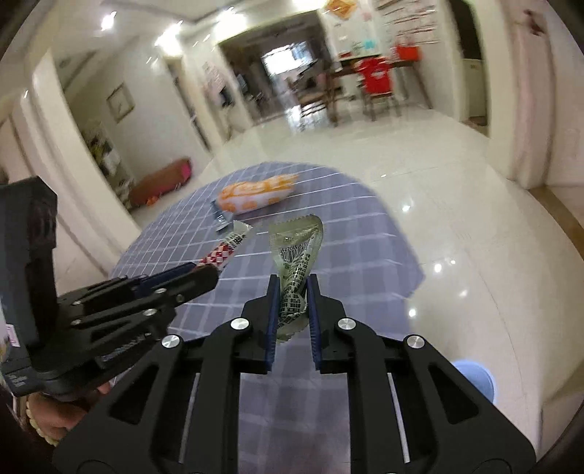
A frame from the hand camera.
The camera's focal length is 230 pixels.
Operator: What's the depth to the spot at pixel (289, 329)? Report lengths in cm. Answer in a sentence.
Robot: The z-distance from the camera to the spot at pixel (289, 329) is 10.5 cm.
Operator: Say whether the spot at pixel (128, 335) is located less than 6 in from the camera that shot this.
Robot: Yes
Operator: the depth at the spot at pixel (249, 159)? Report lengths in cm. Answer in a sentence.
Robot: Along the camera's viewing axis, the spot at pixel (249, 159) is 270.0 cm out.
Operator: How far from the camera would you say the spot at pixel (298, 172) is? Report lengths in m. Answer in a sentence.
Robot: The estimated depth of the spot at pixel (298, 172) from the camera is 0.389 m.
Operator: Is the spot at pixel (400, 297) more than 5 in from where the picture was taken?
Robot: Yes
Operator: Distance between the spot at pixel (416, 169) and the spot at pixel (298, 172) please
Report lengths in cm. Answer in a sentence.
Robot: From the spot at pixel (416, 169) to the spot at pixel (298, 172) it is 142.0 cm.
